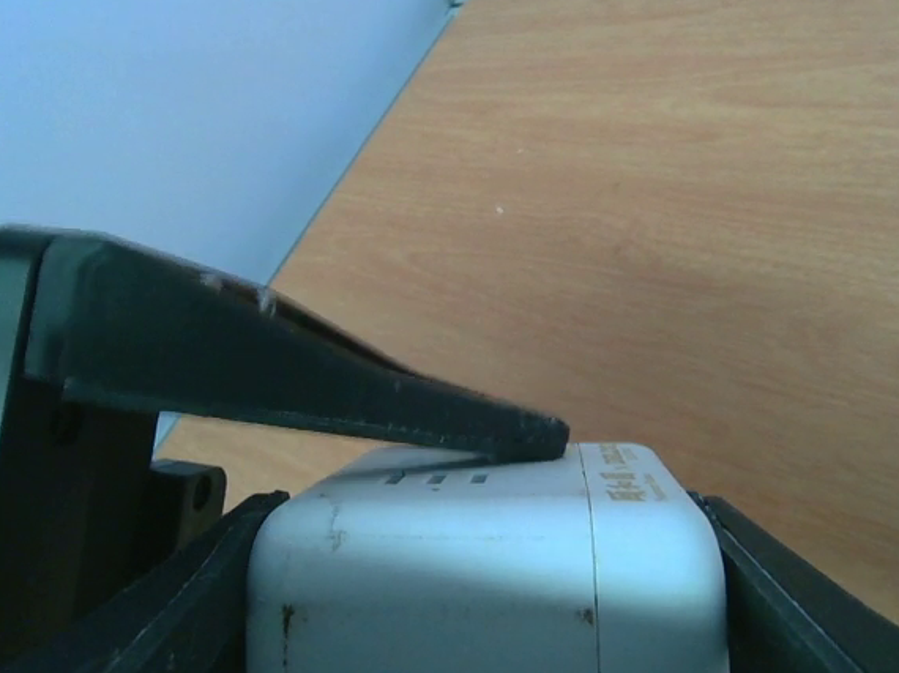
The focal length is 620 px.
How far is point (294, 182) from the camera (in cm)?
64.6
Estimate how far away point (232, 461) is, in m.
0.467
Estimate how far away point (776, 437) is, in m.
0.298
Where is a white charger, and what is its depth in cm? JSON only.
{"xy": [423, 572], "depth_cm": 6.9}
